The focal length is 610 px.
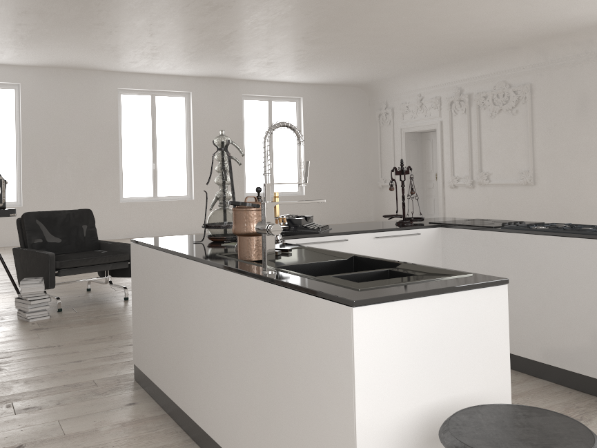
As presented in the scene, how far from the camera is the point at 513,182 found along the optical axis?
13024 millimetres

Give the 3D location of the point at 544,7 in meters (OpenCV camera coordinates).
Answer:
(3.85, -3.37, 9.30)

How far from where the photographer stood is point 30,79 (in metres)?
12.8

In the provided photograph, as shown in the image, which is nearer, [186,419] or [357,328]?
[357,328]

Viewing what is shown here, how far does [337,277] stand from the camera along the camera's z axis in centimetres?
222

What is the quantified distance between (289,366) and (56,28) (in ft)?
30.5

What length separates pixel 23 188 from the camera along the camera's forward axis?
12.9 meters

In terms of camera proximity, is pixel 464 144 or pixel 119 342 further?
pixel 464 144

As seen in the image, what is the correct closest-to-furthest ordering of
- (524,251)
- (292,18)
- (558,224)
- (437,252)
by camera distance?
(524,251)
(558,224)
(437,252)
(292,18)

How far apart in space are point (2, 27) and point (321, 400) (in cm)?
977

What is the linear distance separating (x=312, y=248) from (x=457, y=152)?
12.1 meters

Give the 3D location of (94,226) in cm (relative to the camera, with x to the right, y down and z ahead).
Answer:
(-236, 3, 705)

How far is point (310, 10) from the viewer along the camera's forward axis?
29.7 ft

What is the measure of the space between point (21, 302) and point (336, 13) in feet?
20.4

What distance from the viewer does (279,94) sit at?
51.8 feet

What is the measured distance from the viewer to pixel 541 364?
3772mm

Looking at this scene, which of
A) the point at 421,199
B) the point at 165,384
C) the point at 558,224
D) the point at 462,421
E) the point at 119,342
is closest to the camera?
the point at 462,421

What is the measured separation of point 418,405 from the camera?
75.0 inches

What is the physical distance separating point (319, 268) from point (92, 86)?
12.2 m

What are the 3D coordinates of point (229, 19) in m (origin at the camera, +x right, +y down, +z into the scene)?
(-1.10, -3.25, 9.46)

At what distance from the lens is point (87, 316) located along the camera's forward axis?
582cm

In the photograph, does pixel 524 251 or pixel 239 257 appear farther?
pixel 524 251

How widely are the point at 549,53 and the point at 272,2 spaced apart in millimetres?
6334
